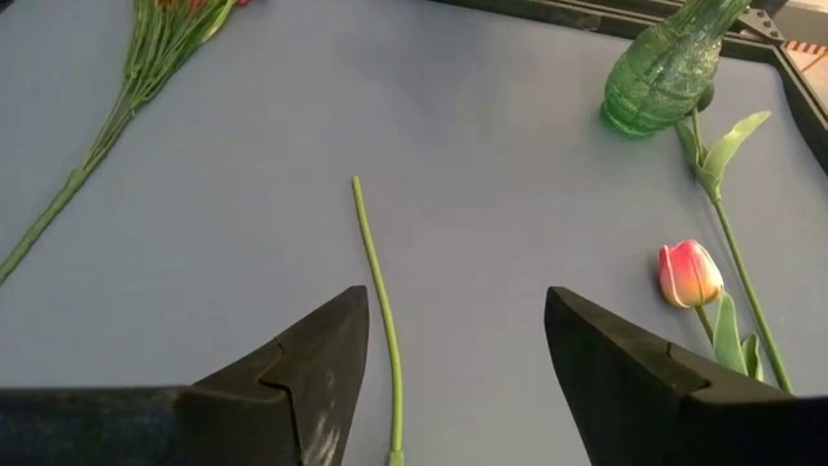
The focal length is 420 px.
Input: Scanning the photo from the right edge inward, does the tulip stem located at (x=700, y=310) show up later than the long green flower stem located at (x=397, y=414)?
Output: No.
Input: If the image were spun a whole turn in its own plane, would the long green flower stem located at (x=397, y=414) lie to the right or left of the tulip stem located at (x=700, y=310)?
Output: Left.
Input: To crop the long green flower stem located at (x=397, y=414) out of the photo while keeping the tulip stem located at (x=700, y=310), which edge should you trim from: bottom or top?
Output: Bottom.
